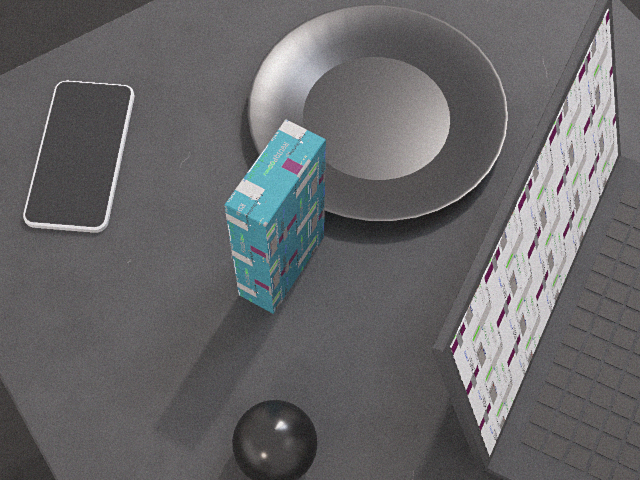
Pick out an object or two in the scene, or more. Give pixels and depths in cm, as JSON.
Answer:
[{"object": "plate", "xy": [384, 108], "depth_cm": 97.9}, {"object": "phone", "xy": [79, 157], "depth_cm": 94.7}]

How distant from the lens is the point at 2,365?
2.833 ft

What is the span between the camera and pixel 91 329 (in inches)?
34.59

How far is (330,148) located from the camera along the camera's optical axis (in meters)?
0.958

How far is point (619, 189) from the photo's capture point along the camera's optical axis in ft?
3.053

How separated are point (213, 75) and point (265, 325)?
0.269 metres

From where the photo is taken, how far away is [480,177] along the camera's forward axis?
36.44 inches

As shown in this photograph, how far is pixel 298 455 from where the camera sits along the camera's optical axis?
77.3cm

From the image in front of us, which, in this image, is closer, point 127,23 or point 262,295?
point 262,295

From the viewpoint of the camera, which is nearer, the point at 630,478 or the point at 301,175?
the point at 301,175

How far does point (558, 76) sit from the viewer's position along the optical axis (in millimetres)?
1002

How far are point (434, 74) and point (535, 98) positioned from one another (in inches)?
3.95

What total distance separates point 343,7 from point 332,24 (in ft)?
0.071

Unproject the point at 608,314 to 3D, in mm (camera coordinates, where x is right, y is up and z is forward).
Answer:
(247, -64, 874)

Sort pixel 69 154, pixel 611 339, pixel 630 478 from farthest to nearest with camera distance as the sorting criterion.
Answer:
pixel 69 154 → pixel 611 339 → pixel 630 478

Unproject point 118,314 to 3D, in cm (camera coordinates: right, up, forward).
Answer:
(-17.5, -6.5, 88.5)

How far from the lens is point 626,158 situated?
94.6cm

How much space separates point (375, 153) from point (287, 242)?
181mm
